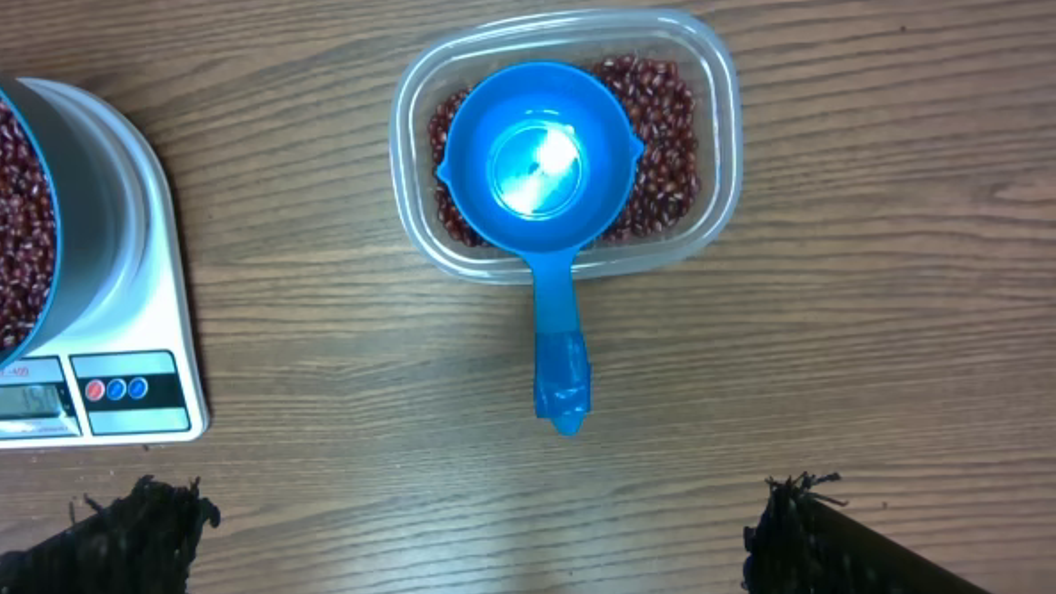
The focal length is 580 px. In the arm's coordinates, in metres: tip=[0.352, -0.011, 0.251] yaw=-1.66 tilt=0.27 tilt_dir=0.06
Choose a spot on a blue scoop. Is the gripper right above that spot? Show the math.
Blue scoop: at (536, 169)
Going straight down, the gripper lands at: (502, 298)
Error right in the image ≈ 0.018 m
Error up in the image ≈ 0.073 m
Image right, in the arm's axes = (cos(yaw), sin(yaw)) = (cos(-1.66), sin(-1.66)) = (-0.089, -0.996)
Image up, in the arm's axes = (-sin(yaw), cos(yaw)) = (0.996, -0.089)
Move = error right · image right + error up · image up = 0.018 · (-0.089, -0.996) + 0.073 · (0.996, -0.089) = (0.071, -0.024) m
Target = tip + move = (0.352, -0.011) + (0.071, -0.024) = (0.423, -0.035) m
Distance to move = √(0.071² + (-0.024)²) = 0.075 m
Lined up (within 0.02 m)? 0.075 ≥ 0.02, so no
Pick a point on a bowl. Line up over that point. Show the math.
Bowl: at (571, 36)
Going straight down, the gripper lands at: (502, 298)
Error right in the image ≈ 0.031 m
Error up in the image ≈ 0.130 m
Image right, in the arm's axes = (cos(yaw), sin(yaw)) = (cos(-1.66), sin(-1.66)) = (-0.089, -0.996)
Image up, in the arm's axes = (-sin(yaw), cos(yaw)) = (0.996, -0.089)
Move = error right · image right + error up · image up = 0.031 · (-0.089, -0.996) + 0.130 · (0.996, -0.089) = (0.127, -0.042) m
Target = tip + move = (0.352, -0.011) + (0.127, -0.042) = (0.479, -0.053) m
Distance to move = √(0.127² + (-0.042)²) = 0.134 m
Lined up already (within 0.02 m)? 0.134 ≥ 0.02, so no
